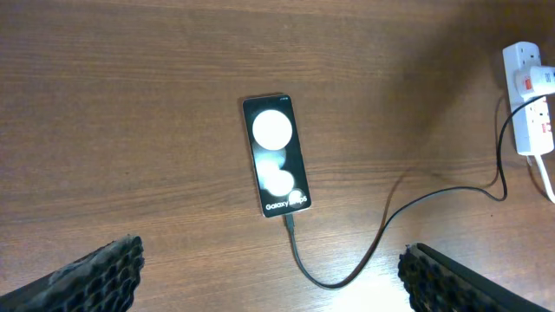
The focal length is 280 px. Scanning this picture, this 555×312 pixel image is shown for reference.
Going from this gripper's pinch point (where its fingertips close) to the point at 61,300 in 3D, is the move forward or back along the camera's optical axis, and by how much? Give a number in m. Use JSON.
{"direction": "back", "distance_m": 0.034}

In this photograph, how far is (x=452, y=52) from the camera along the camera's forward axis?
0.505 meters

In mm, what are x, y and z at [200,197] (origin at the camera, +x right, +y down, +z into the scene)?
(-102, 54, 372)

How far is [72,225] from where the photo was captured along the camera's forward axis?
33.2 centimetres

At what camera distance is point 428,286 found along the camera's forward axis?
0.278ft

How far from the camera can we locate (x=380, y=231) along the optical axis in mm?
432

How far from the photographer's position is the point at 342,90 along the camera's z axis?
0.441m

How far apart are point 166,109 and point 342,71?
10.62 inches

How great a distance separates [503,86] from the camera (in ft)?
1.724

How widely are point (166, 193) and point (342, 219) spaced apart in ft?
0.816

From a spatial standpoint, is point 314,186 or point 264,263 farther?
point 314,186

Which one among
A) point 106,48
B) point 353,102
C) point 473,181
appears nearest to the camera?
point 106,48

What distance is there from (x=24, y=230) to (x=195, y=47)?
303mm

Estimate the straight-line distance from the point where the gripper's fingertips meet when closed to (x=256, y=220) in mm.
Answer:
298

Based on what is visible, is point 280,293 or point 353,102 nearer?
point 280,293

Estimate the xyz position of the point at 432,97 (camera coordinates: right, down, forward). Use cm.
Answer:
(26.6, -10.2, 48.2)

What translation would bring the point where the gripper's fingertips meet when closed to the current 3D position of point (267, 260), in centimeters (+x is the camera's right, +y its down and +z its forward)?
(-1.3, 10.9, 29.0)

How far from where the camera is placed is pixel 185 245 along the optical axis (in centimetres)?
36.1

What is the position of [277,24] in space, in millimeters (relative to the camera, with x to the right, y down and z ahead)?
(0, -200, 425)

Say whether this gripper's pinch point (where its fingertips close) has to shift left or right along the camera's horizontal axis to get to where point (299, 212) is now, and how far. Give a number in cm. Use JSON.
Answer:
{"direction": "right", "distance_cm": 3.2}

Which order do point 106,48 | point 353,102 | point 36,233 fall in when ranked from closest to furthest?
1. point 36,233
2. point 106,48
3. point 353,102

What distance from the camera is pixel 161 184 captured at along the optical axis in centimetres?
36.1

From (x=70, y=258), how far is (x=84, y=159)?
117mm

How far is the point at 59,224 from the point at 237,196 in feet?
0.694

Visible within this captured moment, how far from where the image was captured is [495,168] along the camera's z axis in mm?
501

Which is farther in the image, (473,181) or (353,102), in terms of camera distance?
(473,181)

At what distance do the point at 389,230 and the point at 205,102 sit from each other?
336mm
